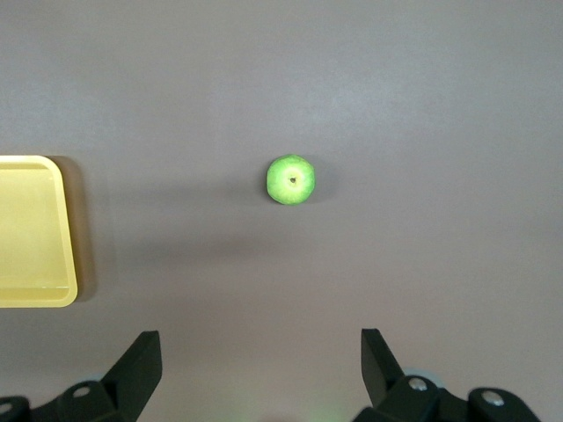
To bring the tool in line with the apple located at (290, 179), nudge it right.
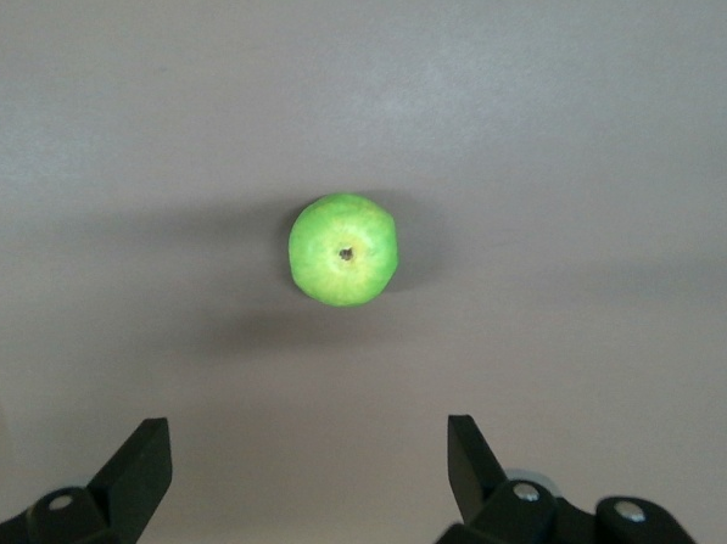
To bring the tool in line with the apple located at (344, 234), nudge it right.
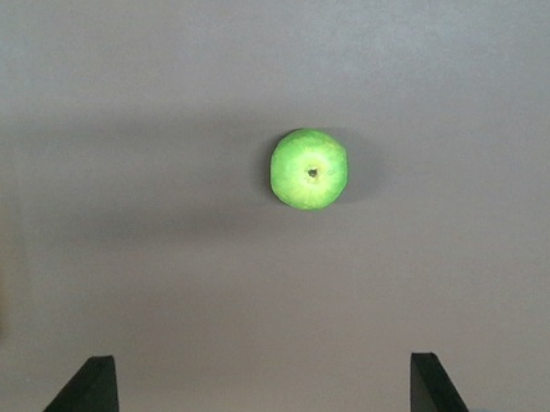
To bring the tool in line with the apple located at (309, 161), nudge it right.
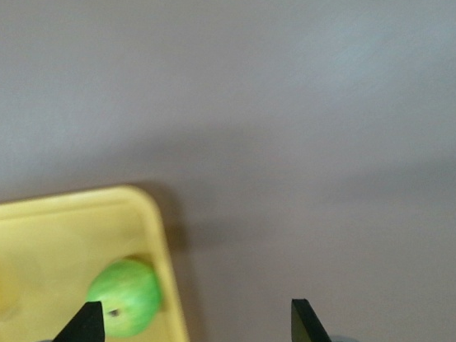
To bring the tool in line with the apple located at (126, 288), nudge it left.
